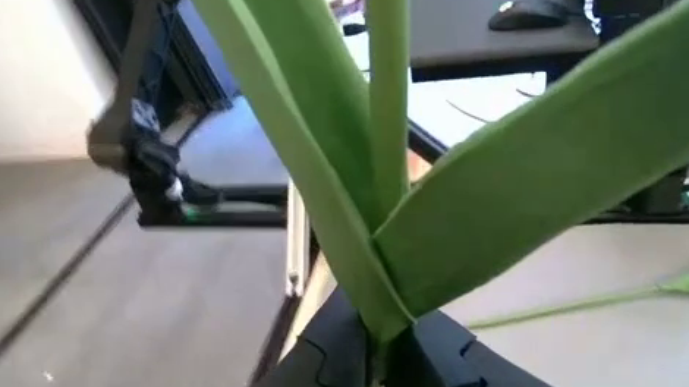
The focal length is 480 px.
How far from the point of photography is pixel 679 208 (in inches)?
18.83

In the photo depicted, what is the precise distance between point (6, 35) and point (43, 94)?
1.097ft

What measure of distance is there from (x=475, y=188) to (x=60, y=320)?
6.804 feet

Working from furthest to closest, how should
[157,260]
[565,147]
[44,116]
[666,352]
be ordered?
1. [44,116]
2. [157,260]
3. [666,352]
4. [565,147]

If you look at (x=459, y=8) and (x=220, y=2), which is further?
(x=459, y=8)

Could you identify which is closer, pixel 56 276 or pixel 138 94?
pixel 138 94

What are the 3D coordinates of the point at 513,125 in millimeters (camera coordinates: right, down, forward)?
(26, -10, 74)

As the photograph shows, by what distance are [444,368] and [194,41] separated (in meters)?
3.013

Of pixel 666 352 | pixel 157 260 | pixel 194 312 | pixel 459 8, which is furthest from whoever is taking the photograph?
pixel 157 260

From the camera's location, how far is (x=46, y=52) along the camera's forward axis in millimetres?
2513

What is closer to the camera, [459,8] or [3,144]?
[459,8]

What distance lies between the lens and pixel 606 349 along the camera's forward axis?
1.283ft

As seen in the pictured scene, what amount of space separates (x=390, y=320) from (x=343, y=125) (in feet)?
0.120

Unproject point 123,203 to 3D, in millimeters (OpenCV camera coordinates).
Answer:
(-1113, 49, 2374)

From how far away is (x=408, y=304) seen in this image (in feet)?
0.277

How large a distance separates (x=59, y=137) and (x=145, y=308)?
5.512 feet

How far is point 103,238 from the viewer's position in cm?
215.7

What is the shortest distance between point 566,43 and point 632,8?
0.306 feet

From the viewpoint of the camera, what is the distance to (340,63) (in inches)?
3.50

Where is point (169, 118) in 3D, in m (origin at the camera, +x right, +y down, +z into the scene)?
(-1.123, -0.482, 3.053)

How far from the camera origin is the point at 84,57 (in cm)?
265.2

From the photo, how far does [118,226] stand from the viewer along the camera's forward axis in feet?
7.259

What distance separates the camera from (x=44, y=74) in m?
2.594
